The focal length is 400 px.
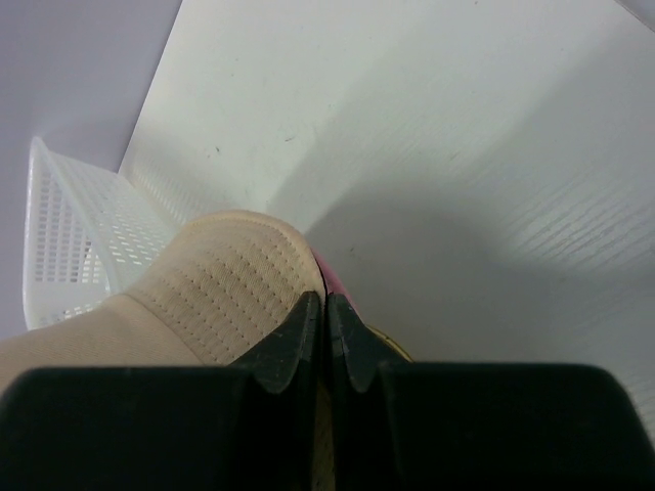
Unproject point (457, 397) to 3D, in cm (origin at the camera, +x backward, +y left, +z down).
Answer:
(-3.1, -1.0, 1.2)

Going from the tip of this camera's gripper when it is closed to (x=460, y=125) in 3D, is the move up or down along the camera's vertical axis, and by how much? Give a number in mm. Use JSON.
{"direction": "up", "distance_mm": 80}

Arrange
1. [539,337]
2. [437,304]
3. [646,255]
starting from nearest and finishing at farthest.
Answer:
[646,255] → [539,337] → [437,304]

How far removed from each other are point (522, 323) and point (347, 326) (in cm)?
12.2

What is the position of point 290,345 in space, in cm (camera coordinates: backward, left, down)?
(-9.2, 0.8, 2.3)

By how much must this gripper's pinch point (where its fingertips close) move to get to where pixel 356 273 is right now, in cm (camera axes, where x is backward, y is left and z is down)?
(-11.1, -2.3, 0.0)

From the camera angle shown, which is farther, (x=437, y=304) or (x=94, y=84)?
(x=94, y=84)

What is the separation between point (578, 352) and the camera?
0.564ft

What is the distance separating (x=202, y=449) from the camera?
1.16 inches

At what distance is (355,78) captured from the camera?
256 millimetres

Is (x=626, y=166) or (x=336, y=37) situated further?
(x=336, y=37)

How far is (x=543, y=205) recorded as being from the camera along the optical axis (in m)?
0.180

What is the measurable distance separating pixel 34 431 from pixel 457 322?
20.5 centimetres

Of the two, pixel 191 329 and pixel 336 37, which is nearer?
pixel 191 329

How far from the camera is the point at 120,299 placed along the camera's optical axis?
0.178 metres

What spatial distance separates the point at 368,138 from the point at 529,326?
0.459ft

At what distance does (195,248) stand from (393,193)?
0.389 feet

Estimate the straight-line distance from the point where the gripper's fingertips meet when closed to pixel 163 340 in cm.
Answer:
6.9

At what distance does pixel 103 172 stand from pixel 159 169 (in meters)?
0.085

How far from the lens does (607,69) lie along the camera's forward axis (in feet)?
0.533

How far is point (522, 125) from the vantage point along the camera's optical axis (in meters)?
0.186

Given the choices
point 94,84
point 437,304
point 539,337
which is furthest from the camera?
point 94,84

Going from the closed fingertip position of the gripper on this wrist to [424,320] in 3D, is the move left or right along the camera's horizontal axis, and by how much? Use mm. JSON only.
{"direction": "right", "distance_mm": 58}

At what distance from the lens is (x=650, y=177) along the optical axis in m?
0.154

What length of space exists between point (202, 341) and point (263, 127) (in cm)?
21.0

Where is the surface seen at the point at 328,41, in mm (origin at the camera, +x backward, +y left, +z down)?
(-272, -2, -138)

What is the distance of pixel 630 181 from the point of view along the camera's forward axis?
0.158m
